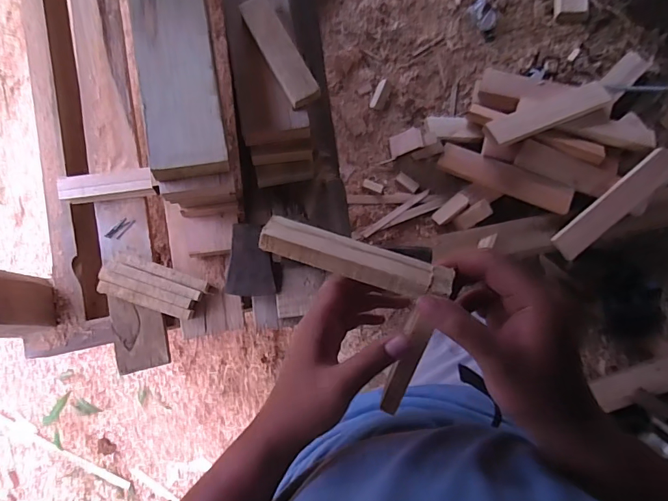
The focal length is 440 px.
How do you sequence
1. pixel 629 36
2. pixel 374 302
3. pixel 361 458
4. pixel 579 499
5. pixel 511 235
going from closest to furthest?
pixel 579 499 → pixel 361 458 → pixel 374 302 → pixel 511 235 → pixel 629 36

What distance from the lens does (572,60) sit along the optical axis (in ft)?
5.040

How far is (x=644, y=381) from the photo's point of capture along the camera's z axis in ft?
3.635

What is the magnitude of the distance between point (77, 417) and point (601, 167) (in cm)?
187.1

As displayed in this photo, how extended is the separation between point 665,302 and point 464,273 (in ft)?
4.500

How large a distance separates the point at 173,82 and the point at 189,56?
0.036 meters

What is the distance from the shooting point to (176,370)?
1.214 m

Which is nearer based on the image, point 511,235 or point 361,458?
point 361,458

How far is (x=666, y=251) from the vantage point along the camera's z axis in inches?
55.26

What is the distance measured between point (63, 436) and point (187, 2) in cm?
158.7

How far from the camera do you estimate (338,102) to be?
144.0 cm

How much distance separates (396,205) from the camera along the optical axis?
1390 mm

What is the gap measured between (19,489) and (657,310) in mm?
2261

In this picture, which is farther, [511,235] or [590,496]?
[511,235]

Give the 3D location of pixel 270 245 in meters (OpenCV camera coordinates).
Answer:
(-0.050, -0.003, 0.341)

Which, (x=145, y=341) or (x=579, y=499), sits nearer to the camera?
(x=579, y=499)

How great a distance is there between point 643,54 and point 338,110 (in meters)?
1.026

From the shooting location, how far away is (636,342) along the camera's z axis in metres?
1.382

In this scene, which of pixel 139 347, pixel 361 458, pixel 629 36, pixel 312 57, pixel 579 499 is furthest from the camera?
pixel 629 36

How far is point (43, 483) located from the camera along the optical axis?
1.516 metres

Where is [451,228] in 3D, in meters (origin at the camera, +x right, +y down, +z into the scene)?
(0.362, -0.068, 1.405)

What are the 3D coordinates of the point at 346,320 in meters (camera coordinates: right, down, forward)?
(0.011, 0.068, 0.421)

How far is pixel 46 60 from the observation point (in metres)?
0.697
